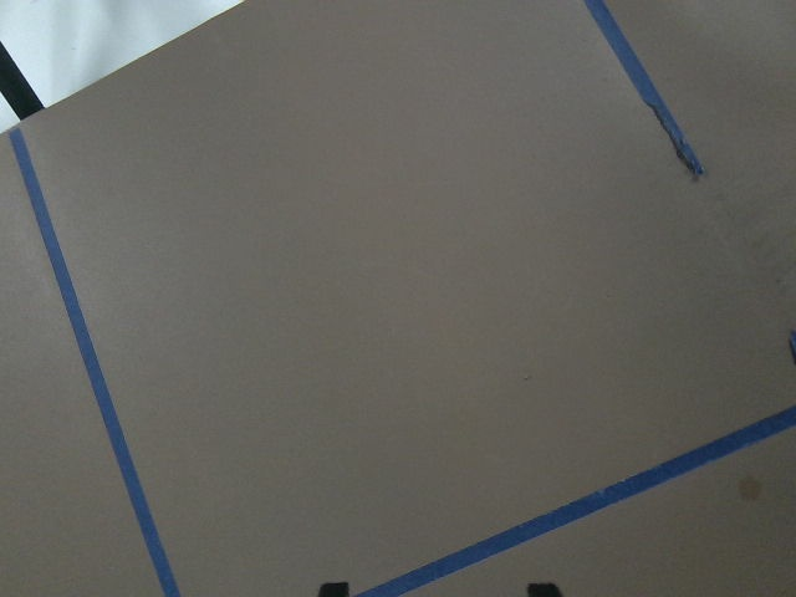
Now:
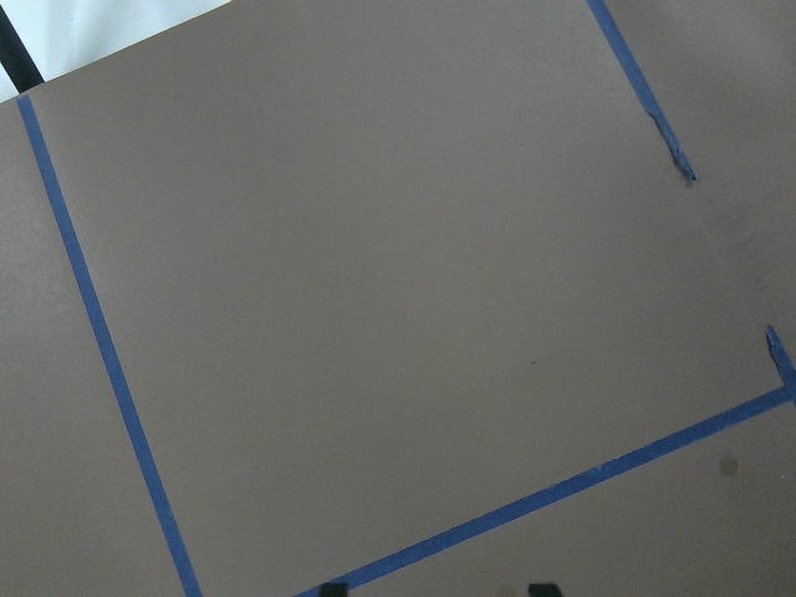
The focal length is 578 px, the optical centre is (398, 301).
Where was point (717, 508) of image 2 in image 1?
[736, 536]
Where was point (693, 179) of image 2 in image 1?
[699, 173]
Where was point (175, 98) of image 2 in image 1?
[157, 120]
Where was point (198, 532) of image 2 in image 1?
[186, 561]
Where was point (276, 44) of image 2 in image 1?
[254, 58]
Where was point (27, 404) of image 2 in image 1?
[23, 432]
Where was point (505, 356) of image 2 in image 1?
[496, 373]
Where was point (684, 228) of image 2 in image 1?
[691, 226]
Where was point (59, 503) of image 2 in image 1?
[53, 530]
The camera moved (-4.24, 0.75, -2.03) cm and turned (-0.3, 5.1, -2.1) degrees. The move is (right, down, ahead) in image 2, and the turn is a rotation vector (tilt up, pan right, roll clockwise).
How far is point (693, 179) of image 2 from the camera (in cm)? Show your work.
Match in image 1: (699, 173)
Lens distortion: small
Corrected for the turn = (699, 173) rotated by (0.3, -5.1, 2.1) degrees = (641, 185)
Shift in x = 641 − 693 = -52 px
Pixels from centre = 641 − 398 = 243 px
Depth = (focal length × move right − pixels from centre × move ahead) / shift = (578 × (-4.24) − 243 × (-2.03)) / (-52) = (-2450.72 − (-493.29)) / (-52) = -1957.43 / (-52) = 37.6 cm
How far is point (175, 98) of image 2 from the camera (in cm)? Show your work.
Match in image 1: (157, 120)
Lens distortion: small
Corrected for the turn = (157, 120) rotated by (0.3, -5.1, 2.1) degrees = (101, 99)
Shift in x = 101 − 175 = -74 px
Pixels from centre = 101 − 398 = -297 px
Depth = (focal length × move right − pixels from centre × move ahead) / shift = (578 × (-4.24) − (-297) × (-2.03)) / (-74) = (-2450.72 − 602.91) / (-74) = -3053.63 / (-74) = 41.3 cm
